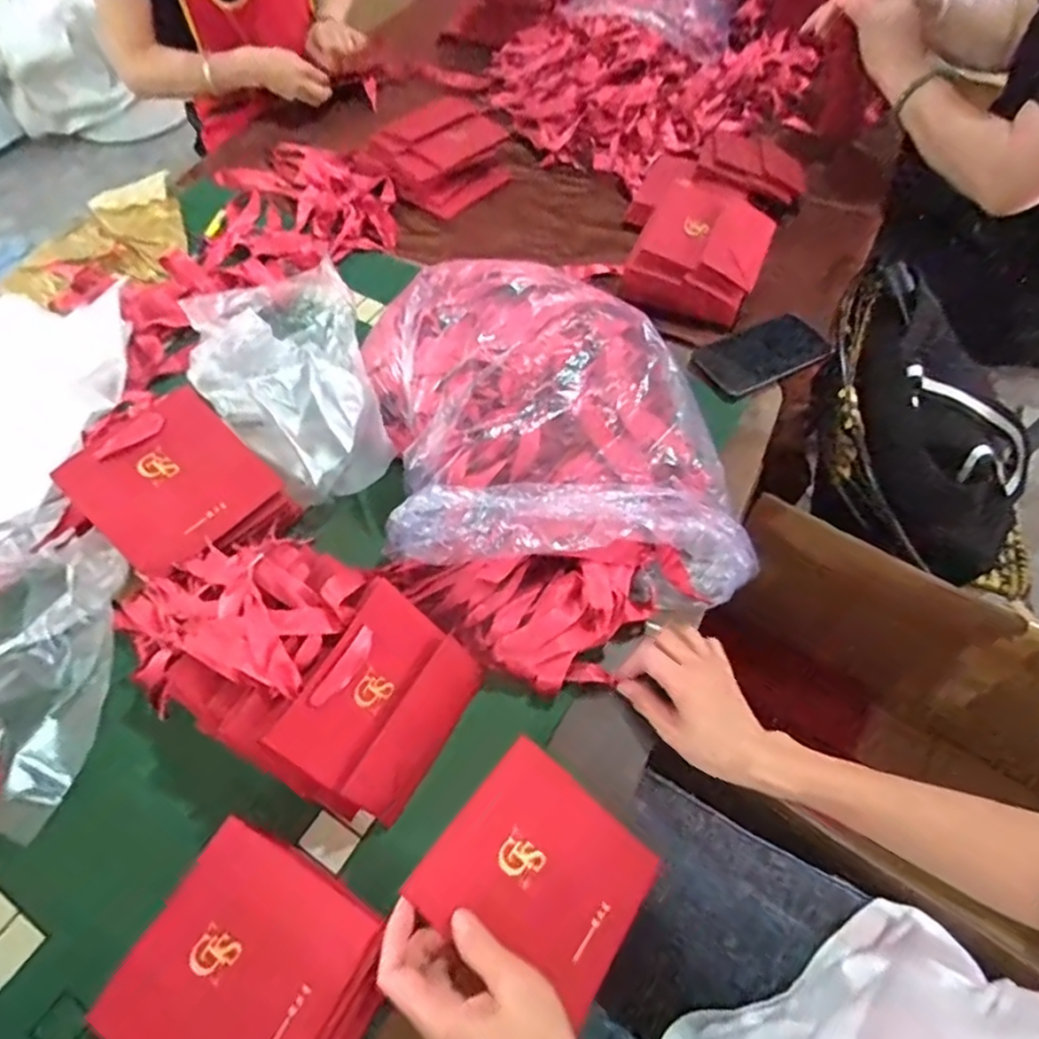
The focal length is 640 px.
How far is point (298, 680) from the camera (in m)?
0.44
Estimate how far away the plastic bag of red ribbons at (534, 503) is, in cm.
58.1
